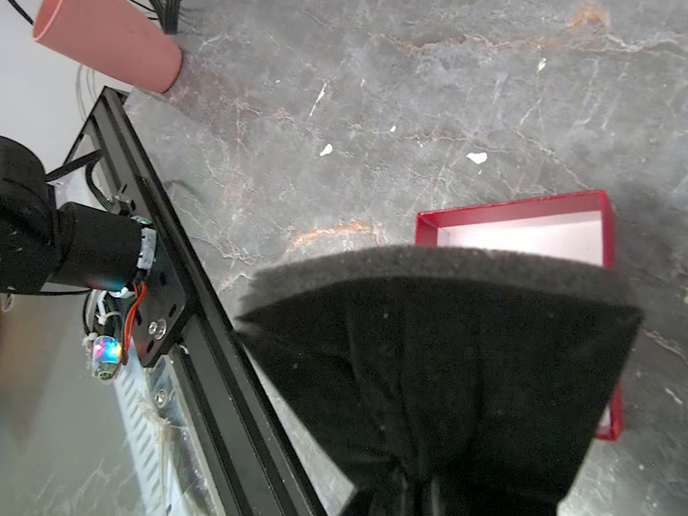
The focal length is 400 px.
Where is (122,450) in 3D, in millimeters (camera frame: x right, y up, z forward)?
(-170, -142, 360)

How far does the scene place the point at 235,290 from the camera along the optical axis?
1.040 ft

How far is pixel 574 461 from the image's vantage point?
70 millimetres

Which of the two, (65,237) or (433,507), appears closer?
(433,507)

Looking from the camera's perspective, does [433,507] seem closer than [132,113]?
Yes

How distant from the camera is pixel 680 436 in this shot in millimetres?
125

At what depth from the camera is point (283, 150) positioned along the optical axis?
1.043 feet

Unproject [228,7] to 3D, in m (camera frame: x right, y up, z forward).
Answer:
(-0.113, 0.241, 0.434)

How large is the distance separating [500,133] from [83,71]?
59.1 cm

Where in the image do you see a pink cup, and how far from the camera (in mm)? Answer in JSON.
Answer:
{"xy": [103, 39], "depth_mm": 418}

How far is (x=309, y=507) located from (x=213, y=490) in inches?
3.19

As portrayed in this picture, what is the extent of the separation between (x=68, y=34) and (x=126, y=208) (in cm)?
14.8

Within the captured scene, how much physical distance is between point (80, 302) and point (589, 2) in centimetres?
52.5

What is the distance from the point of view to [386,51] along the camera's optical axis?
0.267 metres

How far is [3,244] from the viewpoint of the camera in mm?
309

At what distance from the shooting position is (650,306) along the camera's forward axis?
0.138 m

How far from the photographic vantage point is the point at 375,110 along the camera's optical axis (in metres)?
0.262
